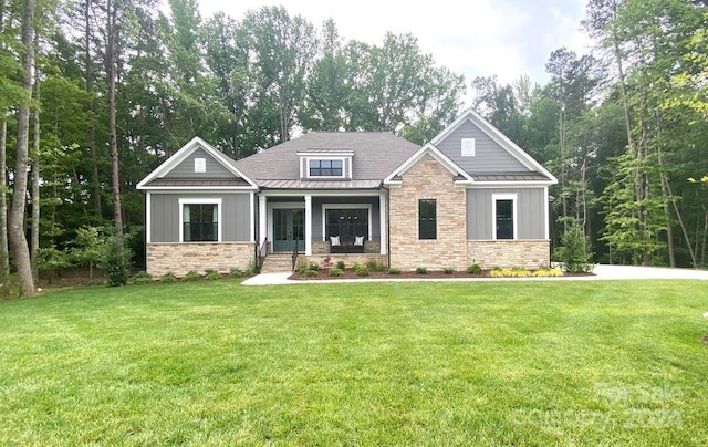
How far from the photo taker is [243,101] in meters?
28.5

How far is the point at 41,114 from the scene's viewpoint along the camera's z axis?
15.7 meters

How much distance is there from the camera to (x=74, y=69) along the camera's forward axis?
18.6 meters

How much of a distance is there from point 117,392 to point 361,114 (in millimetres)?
30013

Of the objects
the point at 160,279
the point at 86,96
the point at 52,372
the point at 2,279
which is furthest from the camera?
the point at 86,96

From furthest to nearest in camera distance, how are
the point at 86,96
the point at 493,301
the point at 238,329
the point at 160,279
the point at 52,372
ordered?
the point at 86,96
the point at 160,279
the point at 493,301
the point at 238,329
the point at 52,372

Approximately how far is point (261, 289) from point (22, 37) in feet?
36.8

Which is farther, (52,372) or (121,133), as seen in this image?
(121,133)

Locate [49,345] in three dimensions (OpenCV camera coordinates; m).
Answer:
(-4.18, 1.68, 4.69)

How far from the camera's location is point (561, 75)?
2603 cm

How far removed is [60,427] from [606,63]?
85.6 feet

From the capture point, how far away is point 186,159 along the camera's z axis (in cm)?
1412

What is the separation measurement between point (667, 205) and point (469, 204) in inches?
571

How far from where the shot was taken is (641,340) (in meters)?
4.60

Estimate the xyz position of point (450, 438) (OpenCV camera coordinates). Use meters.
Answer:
(0.69, 1.53, 2.43)

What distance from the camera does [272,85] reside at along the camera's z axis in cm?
3022

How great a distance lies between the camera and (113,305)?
7895 millimetres

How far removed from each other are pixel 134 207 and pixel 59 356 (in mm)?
18527

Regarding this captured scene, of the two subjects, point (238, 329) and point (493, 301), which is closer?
point (238, 329)

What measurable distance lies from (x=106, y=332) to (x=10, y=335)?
1452 millimetres

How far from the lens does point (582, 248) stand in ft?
41.3

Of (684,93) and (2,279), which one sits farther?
(684,93)

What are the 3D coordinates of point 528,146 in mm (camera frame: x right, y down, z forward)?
(14606, -6445, 28641)
